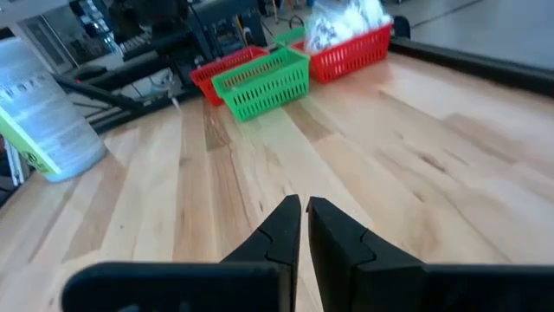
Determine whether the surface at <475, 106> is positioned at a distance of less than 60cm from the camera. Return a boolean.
True

